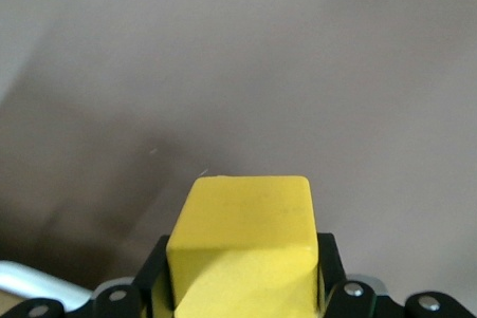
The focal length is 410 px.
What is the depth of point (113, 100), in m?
0.380
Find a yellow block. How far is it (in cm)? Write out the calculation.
Location: (243, 241)
Edges: (169, 266), (316, 266)
Size in the image = 316 - 169 = 147 px
Actual size: about 4.8 cm
Depth = focal length * actual size / size in the image = 410 * 4.8 / 147 = 13.4 cm
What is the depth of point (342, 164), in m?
0.438
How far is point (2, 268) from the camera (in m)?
0.269
